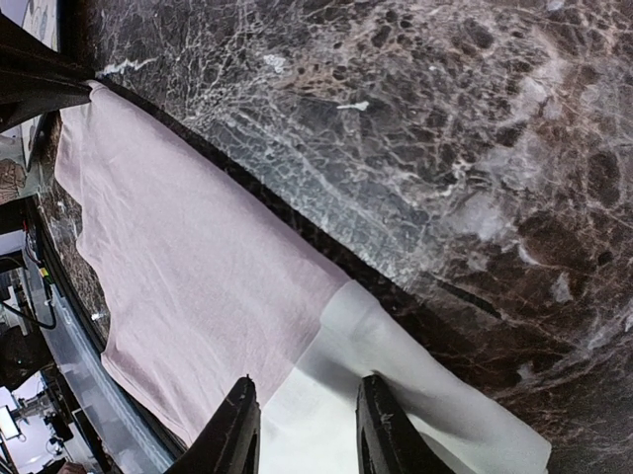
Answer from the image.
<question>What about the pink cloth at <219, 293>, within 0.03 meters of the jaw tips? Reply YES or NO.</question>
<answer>NO</answer>
